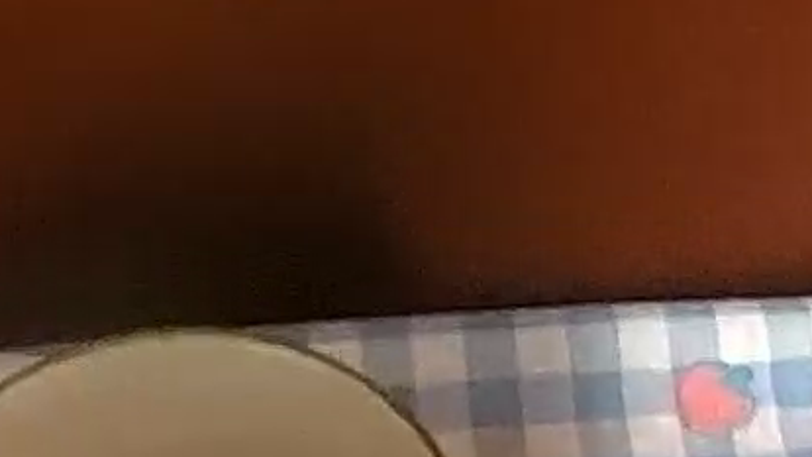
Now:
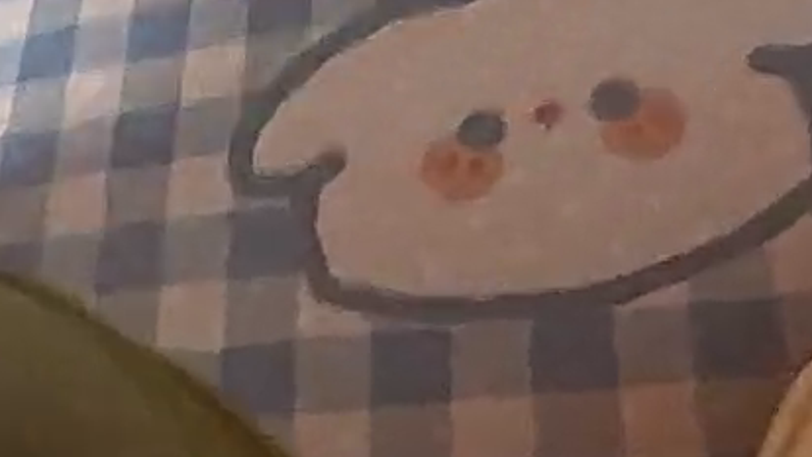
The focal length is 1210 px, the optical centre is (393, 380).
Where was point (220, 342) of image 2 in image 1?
out of view
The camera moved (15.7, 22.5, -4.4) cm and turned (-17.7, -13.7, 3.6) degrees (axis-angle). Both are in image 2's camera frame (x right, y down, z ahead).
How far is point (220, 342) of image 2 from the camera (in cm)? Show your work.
In image 1: out of view, so can't triangulate
Estimated depth ≈ 23.2 cm
